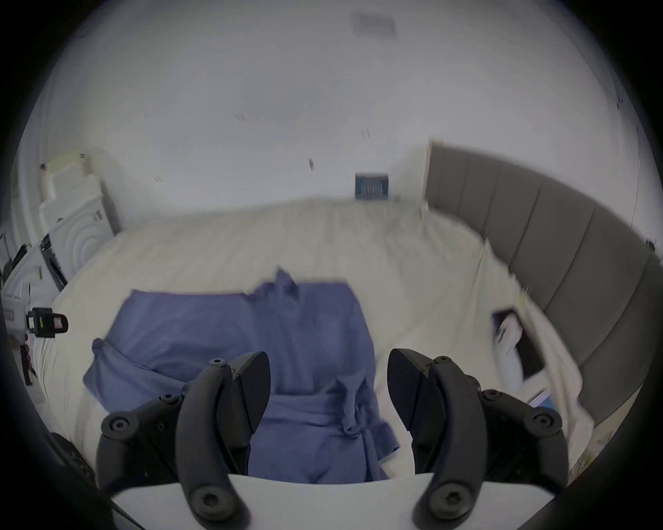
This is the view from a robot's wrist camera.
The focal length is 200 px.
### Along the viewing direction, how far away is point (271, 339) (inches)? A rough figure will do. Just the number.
12

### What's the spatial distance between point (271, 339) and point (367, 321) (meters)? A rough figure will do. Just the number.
0.17

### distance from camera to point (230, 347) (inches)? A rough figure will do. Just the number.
11

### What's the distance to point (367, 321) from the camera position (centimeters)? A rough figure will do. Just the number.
34

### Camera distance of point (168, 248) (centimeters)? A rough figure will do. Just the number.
58

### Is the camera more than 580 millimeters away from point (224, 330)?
nope

